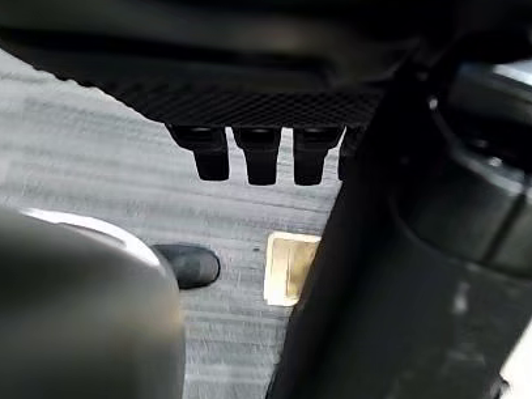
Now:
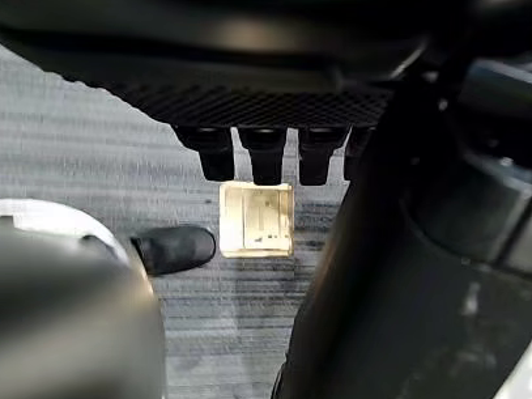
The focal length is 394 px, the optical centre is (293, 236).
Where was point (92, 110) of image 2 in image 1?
[162, 160]
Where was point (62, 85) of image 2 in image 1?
[137, 136]
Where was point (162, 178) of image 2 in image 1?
[217, 224]
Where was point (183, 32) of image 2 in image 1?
on the gripper
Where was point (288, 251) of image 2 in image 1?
hidden
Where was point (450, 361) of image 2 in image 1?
on the gripper
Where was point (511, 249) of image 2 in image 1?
on the gripper
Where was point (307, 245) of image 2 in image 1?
hidden
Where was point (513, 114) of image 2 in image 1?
on the gripper
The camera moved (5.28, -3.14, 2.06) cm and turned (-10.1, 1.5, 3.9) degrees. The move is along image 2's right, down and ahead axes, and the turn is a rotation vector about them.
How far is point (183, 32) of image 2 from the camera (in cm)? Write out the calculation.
Match in image 1: it moves with the camera, so can't triangulate
Estimated depth ≈ 5.0 cm
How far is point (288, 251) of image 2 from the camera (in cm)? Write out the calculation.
Match in image 1: hidden, so can't triangulate
Estimated depth ≈ 62.2 cm
